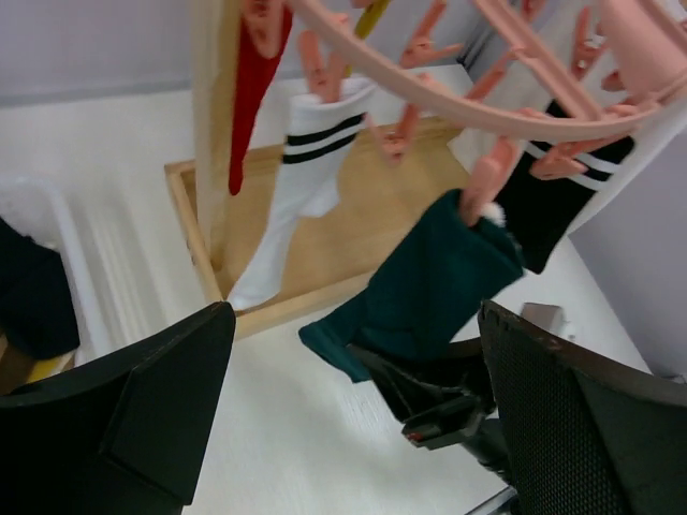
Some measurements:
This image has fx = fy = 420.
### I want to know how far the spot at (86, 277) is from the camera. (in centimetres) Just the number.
40.4

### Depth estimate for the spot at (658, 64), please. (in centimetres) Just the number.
24.0

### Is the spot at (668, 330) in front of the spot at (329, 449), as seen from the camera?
Nope.

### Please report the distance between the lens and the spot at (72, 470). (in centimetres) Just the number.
6.8

